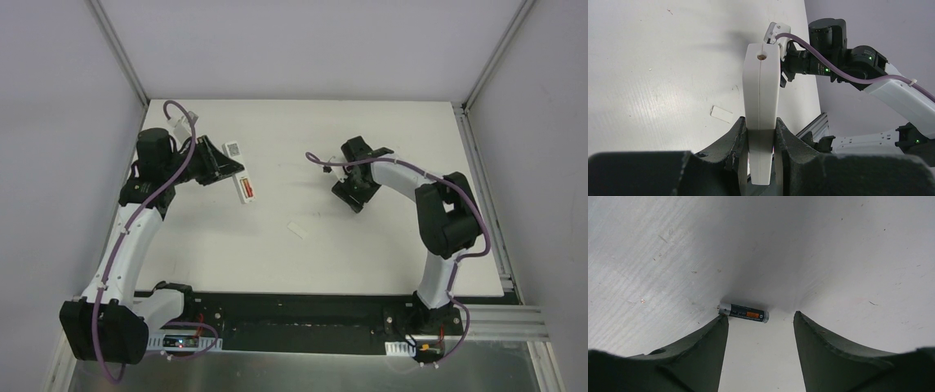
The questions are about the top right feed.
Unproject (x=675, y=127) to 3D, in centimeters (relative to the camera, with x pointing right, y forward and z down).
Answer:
(-16.8, 33.3, 5.4)

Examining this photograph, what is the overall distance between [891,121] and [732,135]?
840 millimetres

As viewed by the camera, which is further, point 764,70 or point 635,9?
point 635,9

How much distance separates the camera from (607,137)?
0.845ft

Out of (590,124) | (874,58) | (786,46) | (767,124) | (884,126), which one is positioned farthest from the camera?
(884,126)

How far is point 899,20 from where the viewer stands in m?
0.622

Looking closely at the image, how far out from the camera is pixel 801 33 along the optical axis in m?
0.726

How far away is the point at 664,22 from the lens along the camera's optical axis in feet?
1.062

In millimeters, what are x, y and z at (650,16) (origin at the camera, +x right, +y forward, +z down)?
(-199, 307, -144)

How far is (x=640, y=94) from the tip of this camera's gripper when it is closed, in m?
0.250

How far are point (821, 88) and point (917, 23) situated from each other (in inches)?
16.25

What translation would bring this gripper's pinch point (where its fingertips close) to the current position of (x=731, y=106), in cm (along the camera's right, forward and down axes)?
(-8.0, 28.9, -0.2)

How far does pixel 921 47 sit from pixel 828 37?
496 millimetres

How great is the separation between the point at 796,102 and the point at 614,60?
55.1cm

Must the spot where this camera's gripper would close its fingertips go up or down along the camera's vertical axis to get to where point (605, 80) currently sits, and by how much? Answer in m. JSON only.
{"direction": "up", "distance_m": 0.047}

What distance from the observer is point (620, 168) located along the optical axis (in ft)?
0.106

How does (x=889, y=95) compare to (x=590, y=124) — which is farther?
(x=889, y=95)

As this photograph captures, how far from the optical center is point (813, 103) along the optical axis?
795 mm

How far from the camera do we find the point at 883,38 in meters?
0.665

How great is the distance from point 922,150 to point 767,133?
43.1 centimetres

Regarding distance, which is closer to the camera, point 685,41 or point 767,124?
point 767,124

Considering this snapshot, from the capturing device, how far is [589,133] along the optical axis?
0.244m

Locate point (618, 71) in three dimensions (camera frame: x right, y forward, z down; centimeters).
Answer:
(-22.5, 26.9, -4.3)

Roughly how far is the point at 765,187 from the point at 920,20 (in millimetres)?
745

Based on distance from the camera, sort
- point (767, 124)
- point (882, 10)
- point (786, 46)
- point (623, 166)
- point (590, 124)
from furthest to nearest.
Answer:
point (882, 10) > point (786, 46) > point (590, 124) > point (767, 124) > point (623, 166)

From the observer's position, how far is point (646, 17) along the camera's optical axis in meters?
0.301

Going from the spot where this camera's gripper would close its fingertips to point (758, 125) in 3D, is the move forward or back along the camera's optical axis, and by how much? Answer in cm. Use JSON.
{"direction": "back", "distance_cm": 3.8}
